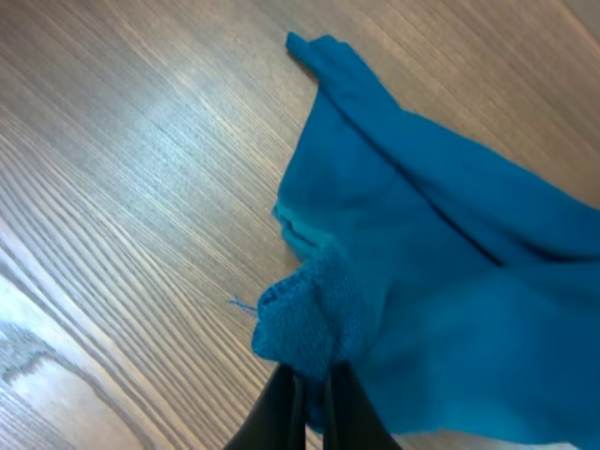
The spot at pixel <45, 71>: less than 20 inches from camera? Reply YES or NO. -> YES
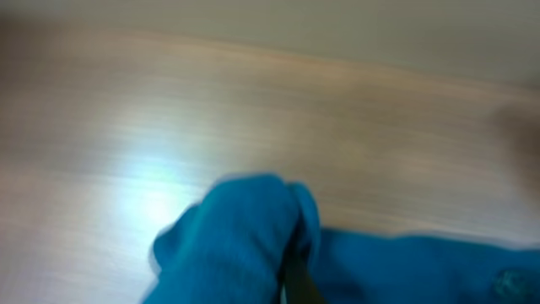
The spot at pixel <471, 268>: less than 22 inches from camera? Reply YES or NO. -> YES
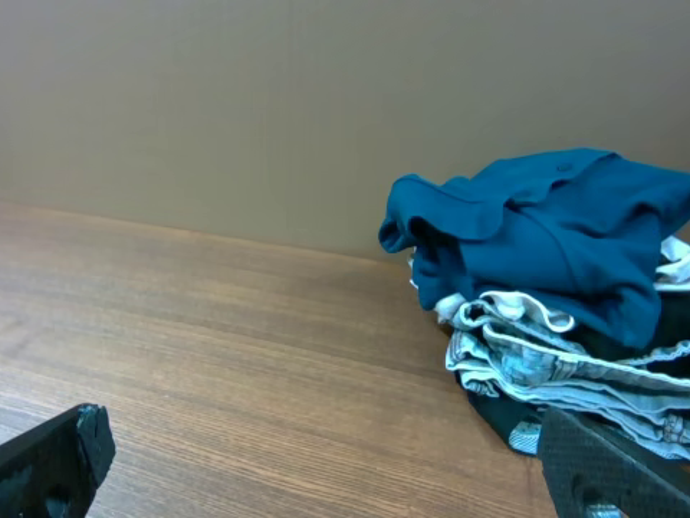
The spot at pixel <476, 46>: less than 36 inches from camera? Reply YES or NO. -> YES
